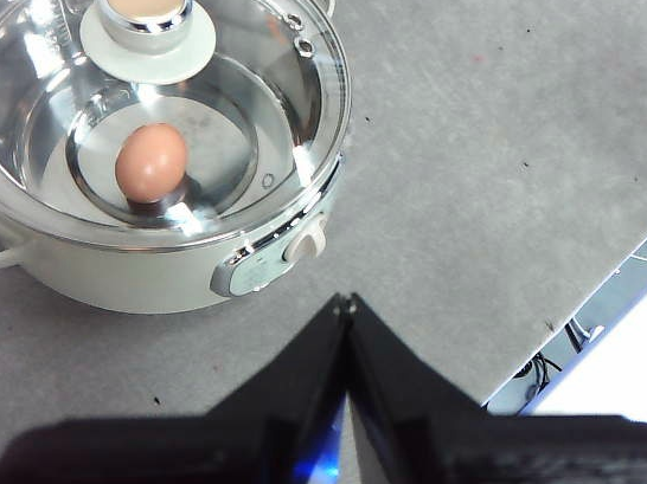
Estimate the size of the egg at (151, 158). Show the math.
Actual size ≈ 5.1 cm
Endpoints: (151, 124), (151, 201)
Apparent size = 201 − 124 = 77 px
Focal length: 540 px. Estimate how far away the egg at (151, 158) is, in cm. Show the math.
Distance = focal length × actual size ÷ apparent size = 540 × 5.1 ÷ 77 = 35.8 cm
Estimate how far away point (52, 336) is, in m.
0.369
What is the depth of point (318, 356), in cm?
9.7
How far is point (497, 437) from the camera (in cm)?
5.4
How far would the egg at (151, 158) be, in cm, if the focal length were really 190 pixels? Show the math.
Distance = focal length × actual size ÷ apparent size = 190 × 5.1 ÷ 77 = 12.6 cm
